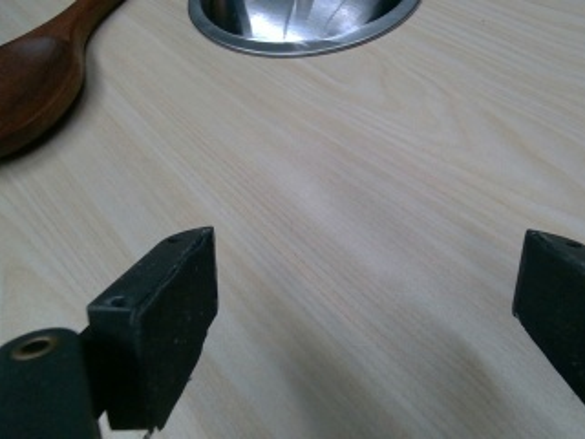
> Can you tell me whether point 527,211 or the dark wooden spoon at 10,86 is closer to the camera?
Point 527,211 is closer.
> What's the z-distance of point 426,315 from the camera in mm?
Maybe 124 millimeters.
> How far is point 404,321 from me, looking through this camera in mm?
Its depth is about 124 millimeters.
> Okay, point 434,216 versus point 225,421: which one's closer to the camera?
Point 225,421 is closer to the camera.
